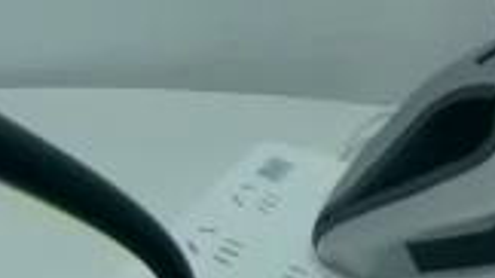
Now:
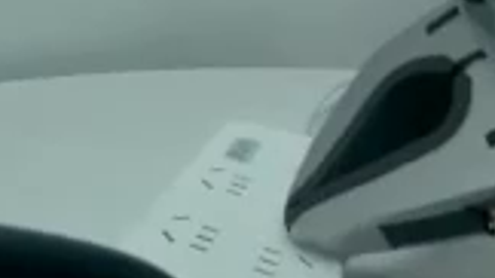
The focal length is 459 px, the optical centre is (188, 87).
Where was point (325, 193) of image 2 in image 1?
[356, 210]
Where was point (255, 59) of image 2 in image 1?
[307, 89]
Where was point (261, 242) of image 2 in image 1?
[286, 261]
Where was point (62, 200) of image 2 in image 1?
hidden
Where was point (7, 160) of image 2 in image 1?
hidden
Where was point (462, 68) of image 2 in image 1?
out of view
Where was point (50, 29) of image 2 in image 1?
[106, 39]
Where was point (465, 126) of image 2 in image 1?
out of view
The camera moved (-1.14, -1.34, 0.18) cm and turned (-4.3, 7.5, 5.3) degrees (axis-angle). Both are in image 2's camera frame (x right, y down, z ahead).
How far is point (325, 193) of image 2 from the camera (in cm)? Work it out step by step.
Match in image 1: (356, 210)
Lens distortion: too large to triangulate
Depth ≈ 17.6 cm
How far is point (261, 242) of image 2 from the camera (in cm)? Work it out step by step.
Match in image 1: (286, 261)
Lens distortion: too large to triangulate
Depth ≈ 19.8 cm
